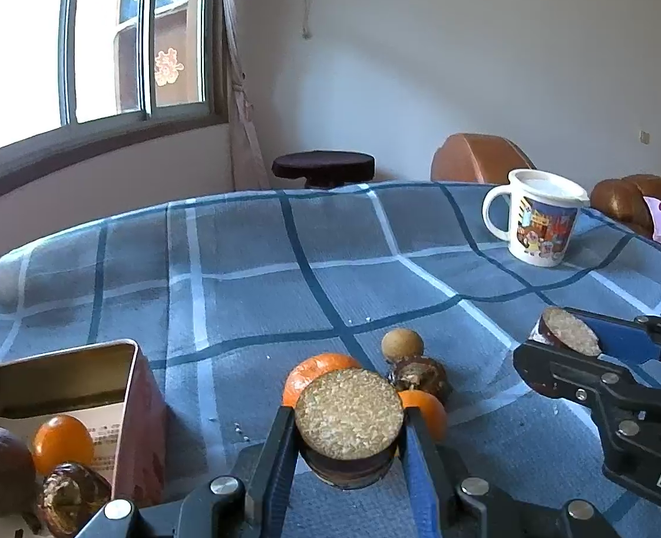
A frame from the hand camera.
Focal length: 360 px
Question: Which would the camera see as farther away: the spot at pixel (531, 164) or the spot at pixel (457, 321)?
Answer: spot at pixel (531, 164)

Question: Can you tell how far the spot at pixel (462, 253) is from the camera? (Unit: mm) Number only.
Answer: 393

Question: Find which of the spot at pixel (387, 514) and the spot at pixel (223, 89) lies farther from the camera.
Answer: spot at pixel (223, 89)

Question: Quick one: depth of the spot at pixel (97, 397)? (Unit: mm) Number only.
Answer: 187

